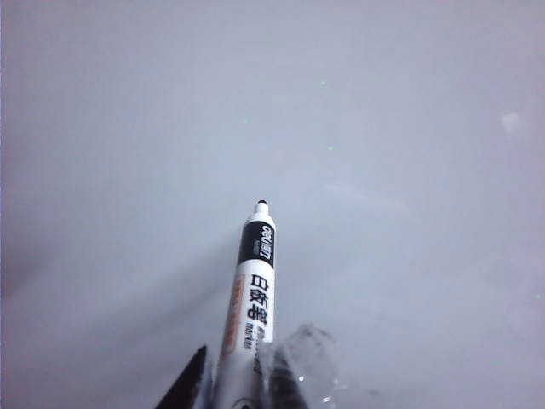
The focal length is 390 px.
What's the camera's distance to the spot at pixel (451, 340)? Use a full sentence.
From the lens, the spot at pixel (451, 340) is about 8.2 inches away.

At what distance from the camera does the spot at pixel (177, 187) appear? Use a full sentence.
The spot at pixel (177, 187) sits 10.6 inches from the camera.

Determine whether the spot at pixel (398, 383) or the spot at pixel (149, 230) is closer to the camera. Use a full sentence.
Depth-wise, of the spot at pixel (398, 383) and the spot at pixel (149, 230), the nearer is the spot at pixel (398, 383).

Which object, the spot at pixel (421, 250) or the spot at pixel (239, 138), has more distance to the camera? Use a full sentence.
Ranking the spot at pixel (421, 250) and the spot at pixel (239, 138) by depth, the farther comes out as the spot at pixel (239, 138).

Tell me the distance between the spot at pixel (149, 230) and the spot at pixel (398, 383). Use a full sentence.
Taking depth into account, the spot at pixel (149, 230) and the spot at pixel (398, 383) are 7.5 inches apart.

